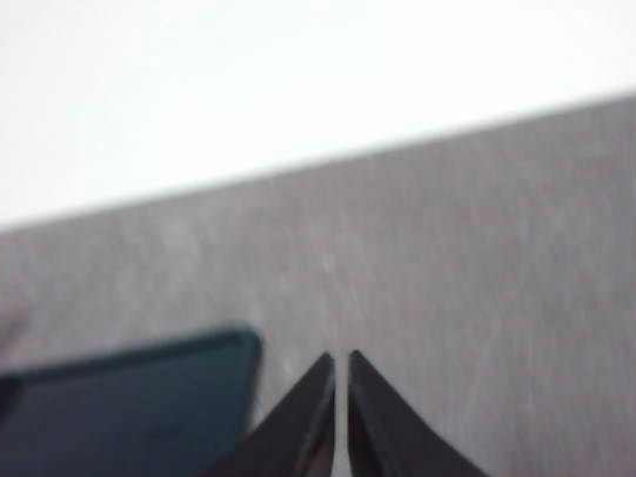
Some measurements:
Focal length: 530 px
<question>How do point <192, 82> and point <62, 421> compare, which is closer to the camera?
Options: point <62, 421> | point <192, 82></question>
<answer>point <62, 421></answer>
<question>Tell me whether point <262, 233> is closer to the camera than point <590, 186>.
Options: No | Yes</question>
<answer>No</answer>
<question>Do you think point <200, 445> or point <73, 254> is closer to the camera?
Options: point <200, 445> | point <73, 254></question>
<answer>point <200, 445></answer>
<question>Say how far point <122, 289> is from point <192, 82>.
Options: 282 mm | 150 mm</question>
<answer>282 mm</answer>
